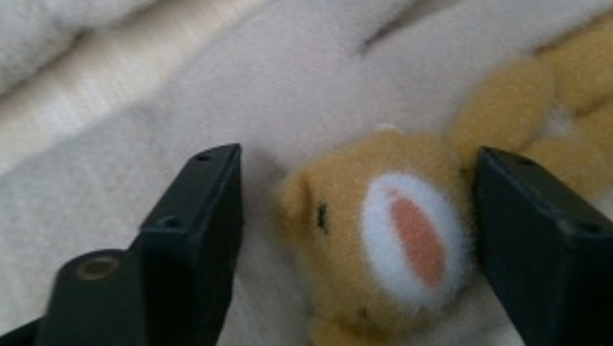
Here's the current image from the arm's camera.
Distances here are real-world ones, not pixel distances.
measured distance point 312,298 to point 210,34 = 0.08 m
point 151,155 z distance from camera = 0.12 m
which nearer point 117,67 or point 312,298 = point 312,298
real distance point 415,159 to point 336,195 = 0.02 m
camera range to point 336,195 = 0.09 m
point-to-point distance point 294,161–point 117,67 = 0.06 m
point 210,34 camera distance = 0.13 m
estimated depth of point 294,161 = 0.11 m
